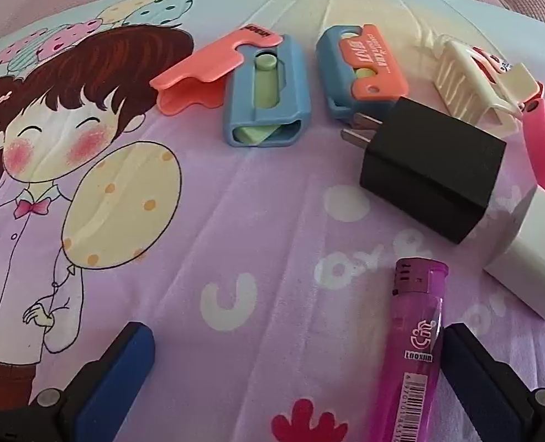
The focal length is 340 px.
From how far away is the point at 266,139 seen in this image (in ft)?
0.481

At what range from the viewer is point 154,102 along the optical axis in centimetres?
16.7

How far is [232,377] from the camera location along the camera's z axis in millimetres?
102

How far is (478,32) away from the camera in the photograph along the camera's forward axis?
198mm

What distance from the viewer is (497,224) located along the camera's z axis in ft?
0.411

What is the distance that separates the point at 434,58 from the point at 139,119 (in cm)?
17.8

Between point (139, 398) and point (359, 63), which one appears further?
point (359, 63)

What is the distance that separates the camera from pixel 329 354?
0.343ft

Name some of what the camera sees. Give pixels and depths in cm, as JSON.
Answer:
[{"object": "purple lighter", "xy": [400, 373], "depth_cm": 9.5}, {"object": "cartoon bedspread", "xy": [240, 236], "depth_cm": 12.9}]

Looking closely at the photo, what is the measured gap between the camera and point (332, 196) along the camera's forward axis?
0.443ft

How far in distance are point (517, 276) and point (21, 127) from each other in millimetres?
272

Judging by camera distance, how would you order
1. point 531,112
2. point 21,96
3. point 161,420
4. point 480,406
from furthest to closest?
point 21,96, point 531,112, point 161,420, point 480,406

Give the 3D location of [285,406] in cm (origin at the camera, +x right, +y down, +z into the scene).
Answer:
(0.3, 5.9, 9.7)

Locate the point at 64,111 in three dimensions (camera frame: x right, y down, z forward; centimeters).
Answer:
(-12.7, -6.7, 17.1)

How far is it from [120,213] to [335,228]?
9.1cm

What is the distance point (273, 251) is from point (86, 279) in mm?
78

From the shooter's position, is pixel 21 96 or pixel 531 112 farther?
pixel 21 96

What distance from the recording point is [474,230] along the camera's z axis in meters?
0.125
